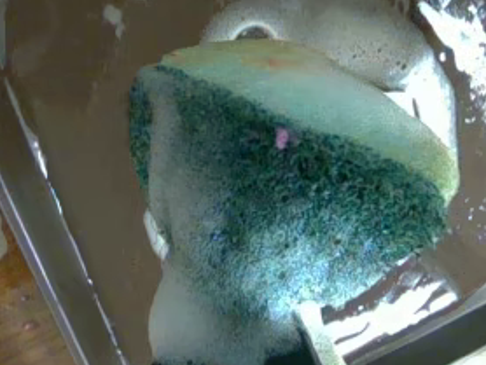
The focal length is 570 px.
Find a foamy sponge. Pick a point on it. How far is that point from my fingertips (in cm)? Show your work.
Where the fingertips would meet: at (236, 313), depth ≈ 9.5 cm
Foamy sponge: at (301, 179), depth ≈ 7.8 cm
Forward = object depth - fingertip depth = 7.8 - 9.5 = -1.7 cm
Right of the fingertips ≈ 0.9 cm
Down from the fingertips ≈ -2.5 cm
Total distance = √(forward² + right² + down²) = √((-1.7)² + 0.9² + (-2.5)²) = 3.2 cm
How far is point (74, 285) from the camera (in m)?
0.202
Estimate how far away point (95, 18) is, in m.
0.170
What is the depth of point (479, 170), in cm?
26.5
